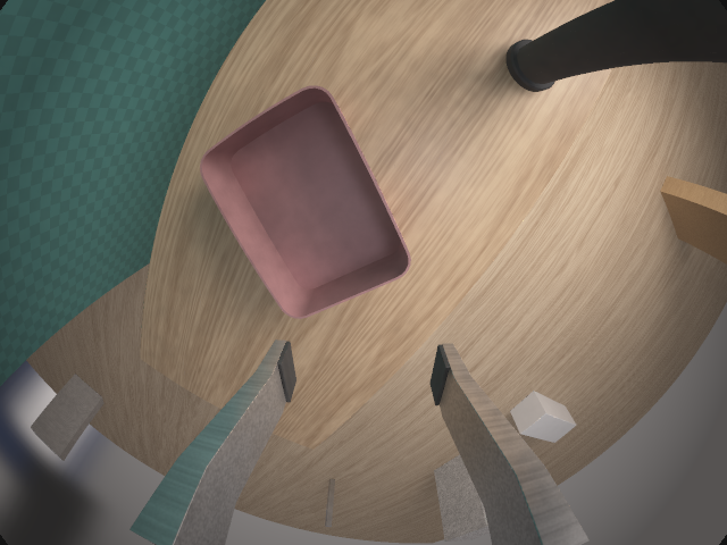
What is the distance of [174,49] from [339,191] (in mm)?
563

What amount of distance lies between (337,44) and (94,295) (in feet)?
3.016

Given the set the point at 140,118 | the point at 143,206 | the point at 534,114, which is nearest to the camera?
the point at 534,114

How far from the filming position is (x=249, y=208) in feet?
1.304

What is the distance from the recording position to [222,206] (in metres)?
0.326

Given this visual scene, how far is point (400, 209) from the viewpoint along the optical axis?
1.350 ft

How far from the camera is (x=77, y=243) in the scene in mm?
425

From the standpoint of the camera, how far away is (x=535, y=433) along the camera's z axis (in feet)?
4.587

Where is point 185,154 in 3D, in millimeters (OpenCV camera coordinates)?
(-297, -196, 371)

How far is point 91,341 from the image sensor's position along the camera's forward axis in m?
1.443

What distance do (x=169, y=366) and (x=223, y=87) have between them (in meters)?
0.640

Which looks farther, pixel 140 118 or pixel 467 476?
pixel 467 476

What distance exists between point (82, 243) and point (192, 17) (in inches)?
23.86

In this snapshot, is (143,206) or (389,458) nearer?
(143,206)

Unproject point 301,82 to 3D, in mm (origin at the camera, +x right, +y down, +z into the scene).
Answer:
(-90, -276, 333)

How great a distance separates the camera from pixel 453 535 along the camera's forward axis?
4.195 ft

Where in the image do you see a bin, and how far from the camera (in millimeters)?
(306, 204), 407 millimeters

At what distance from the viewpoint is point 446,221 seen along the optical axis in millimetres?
418
